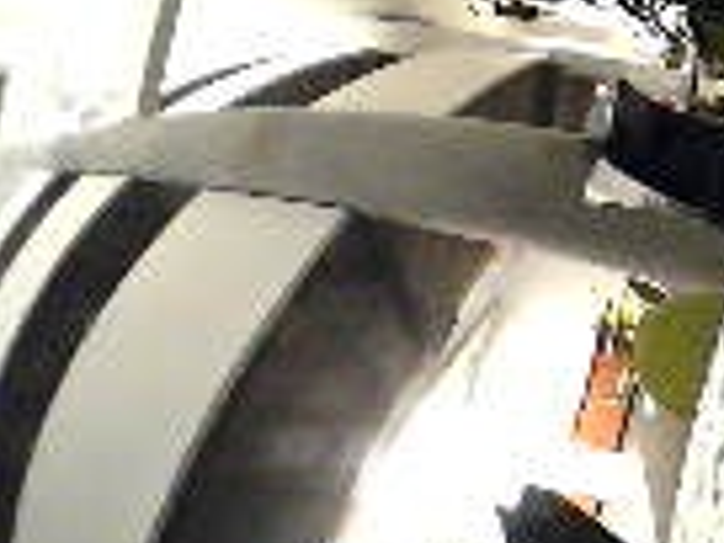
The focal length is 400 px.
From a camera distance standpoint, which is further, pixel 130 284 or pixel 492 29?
pixel 492 29

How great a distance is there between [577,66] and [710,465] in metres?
5.177

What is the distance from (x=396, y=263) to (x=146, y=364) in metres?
1.612

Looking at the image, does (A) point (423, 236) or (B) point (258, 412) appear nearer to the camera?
(B) point (258, 412)

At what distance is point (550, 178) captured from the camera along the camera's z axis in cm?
165.2

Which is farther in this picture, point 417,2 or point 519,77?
point 417,2

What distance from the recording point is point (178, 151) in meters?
3.102

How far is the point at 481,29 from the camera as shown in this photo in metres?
4.700

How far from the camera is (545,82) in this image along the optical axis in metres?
4.187

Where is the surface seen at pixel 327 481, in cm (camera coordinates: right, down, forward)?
(-31.4, 145.3, 272.2)

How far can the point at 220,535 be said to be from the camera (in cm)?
197.1

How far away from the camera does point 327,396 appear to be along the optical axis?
2.521 meters

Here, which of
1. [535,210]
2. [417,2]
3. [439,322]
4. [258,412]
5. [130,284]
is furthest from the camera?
[417,2]

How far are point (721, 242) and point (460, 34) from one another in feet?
15.530

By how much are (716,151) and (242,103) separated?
15.013ft

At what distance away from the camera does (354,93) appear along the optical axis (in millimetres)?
3536

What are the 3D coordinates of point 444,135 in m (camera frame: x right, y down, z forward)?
(0.370, -0.666, 1.930)

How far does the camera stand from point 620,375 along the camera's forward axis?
165.81 inches

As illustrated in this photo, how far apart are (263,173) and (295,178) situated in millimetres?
273

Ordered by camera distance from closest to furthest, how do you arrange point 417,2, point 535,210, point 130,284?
point 535,210 < point 130,284 < point 417,2

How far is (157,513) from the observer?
1.599 m

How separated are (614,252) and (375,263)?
57.09 inches

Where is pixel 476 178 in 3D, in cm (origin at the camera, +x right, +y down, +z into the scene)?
(51.3, -44.6, 184.8)
